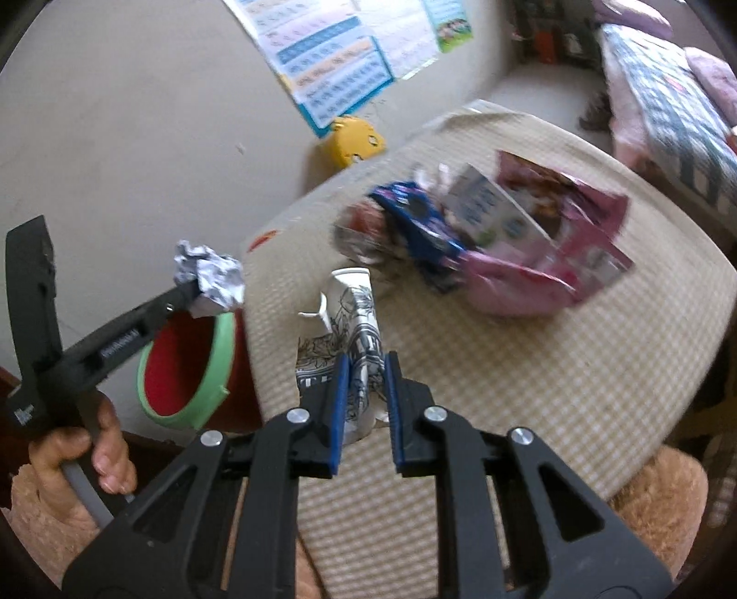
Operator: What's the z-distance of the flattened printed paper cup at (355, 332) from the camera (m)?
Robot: 0.127 metres.
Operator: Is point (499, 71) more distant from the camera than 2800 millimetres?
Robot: No.
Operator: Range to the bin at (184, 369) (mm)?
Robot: 451 millimetres.
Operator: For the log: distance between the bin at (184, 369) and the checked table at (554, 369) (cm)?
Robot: 57.0 centimetres.
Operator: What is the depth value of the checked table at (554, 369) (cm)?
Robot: 18.4 centimetres.
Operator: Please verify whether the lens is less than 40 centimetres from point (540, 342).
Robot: Yes.
